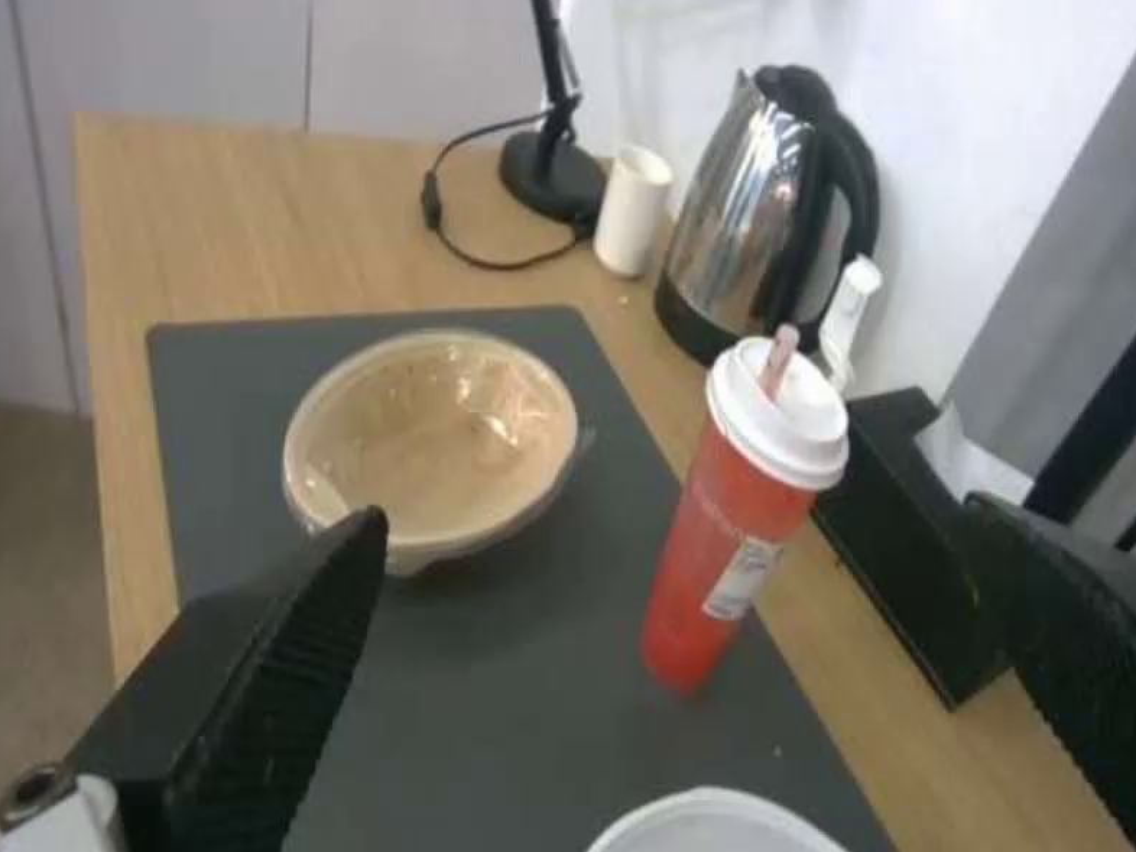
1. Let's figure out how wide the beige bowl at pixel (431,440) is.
about 21 centimetres
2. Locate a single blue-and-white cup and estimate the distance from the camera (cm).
single blue-and-white cup not found
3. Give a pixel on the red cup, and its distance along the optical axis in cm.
(739,520), 41 centimetres
